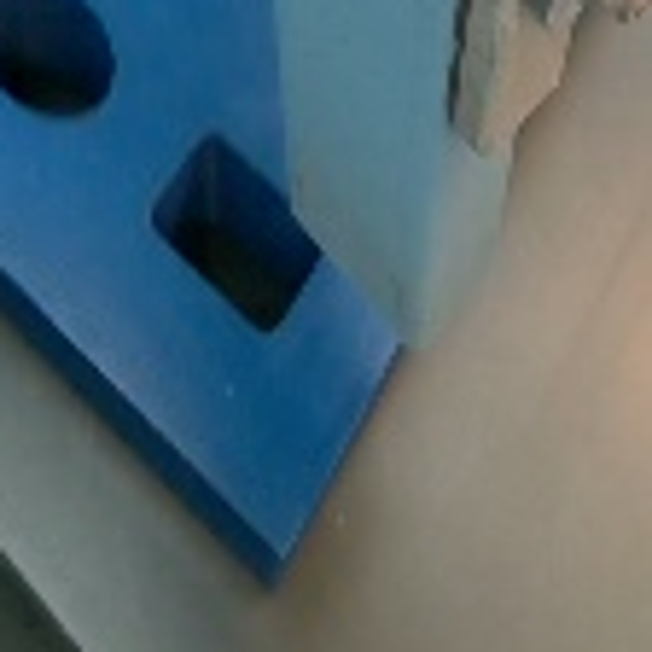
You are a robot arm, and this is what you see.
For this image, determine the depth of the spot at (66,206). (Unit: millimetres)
about 245mm
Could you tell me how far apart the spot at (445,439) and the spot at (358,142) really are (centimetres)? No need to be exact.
about 15cm
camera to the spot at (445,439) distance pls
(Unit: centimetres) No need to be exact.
about 29cm
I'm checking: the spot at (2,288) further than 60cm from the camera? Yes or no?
no
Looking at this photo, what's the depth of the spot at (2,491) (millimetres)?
about 273mm
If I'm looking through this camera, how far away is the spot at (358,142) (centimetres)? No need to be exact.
about 16cm
